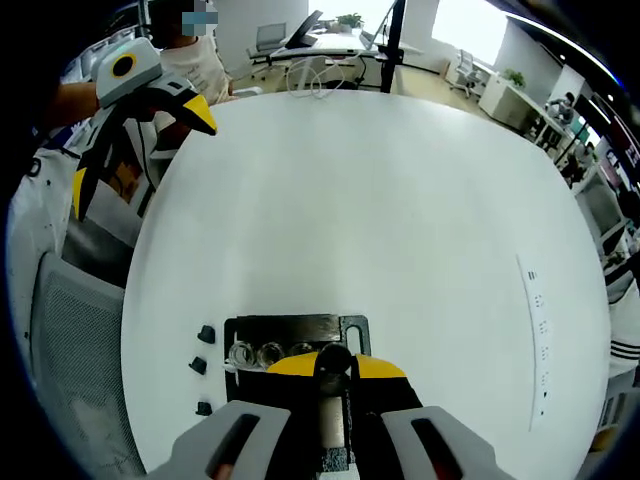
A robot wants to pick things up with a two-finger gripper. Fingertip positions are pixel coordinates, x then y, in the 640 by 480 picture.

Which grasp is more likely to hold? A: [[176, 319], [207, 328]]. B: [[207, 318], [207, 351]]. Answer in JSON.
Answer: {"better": "B", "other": "finger_hits_object"}

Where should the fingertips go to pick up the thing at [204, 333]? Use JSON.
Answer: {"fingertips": [[200, 313], [220, 359]]}

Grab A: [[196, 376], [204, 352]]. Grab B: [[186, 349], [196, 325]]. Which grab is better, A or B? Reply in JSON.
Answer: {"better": "A", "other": "misses"}

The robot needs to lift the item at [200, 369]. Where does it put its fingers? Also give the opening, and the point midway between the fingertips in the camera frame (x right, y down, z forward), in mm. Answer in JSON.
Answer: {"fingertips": [[197, 347], [205, 384]], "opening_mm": 39, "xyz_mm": [-131, 113, 165]}

